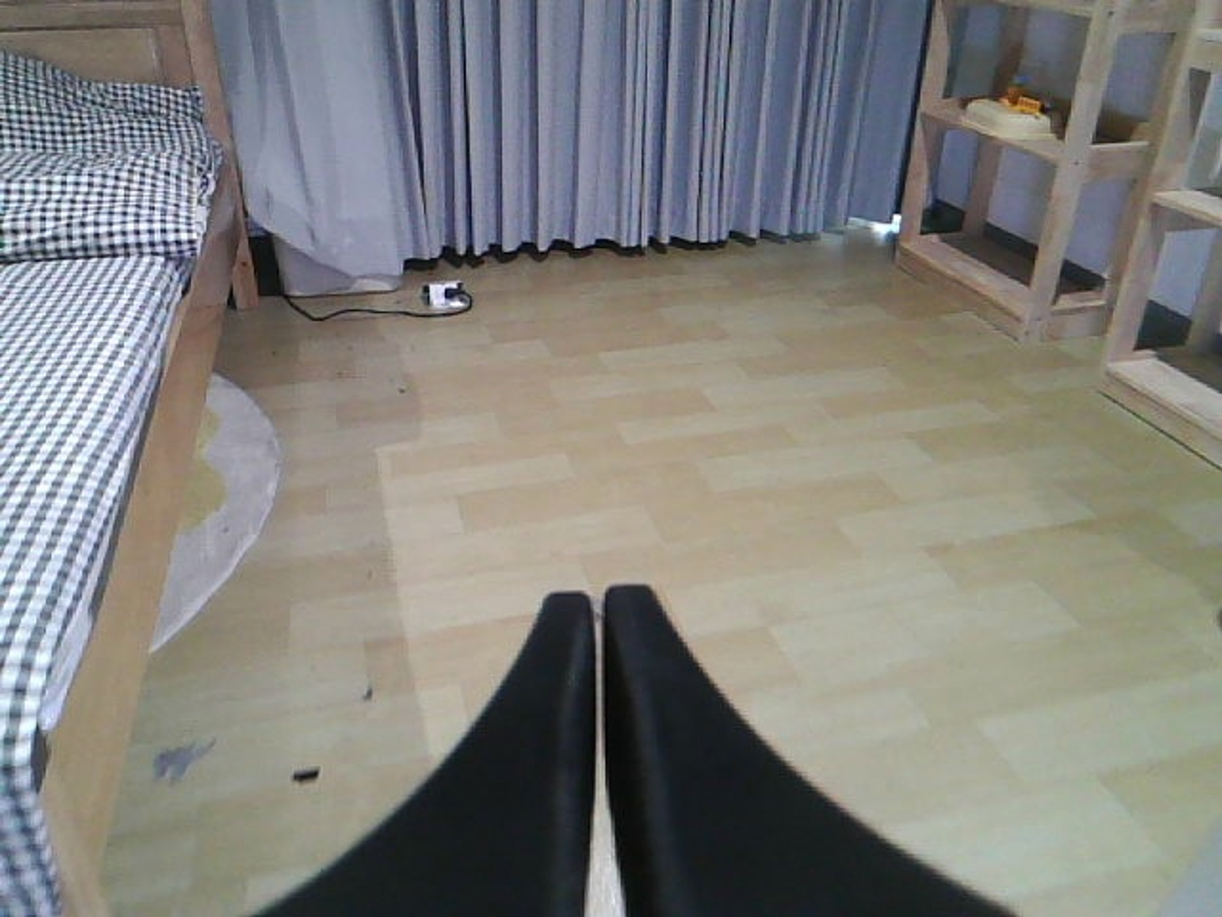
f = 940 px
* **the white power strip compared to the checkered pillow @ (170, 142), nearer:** The checkered pillow
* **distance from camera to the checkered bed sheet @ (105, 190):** 1615 mm
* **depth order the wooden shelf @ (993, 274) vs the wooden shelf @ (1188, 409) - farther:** The wooden shelf @ (993, 274)
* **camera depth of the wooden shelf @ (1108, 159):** 2291 mm
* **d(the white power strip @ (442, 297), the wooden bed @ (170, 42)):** 903 mm
